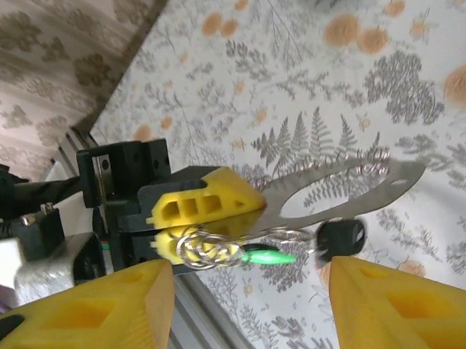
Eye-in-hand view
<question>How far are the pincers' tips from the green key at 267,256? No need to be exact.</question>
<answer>10 cm, roughly.</answer>
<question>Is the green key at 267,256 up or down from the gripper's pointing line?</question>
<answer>Shift down.</answer>
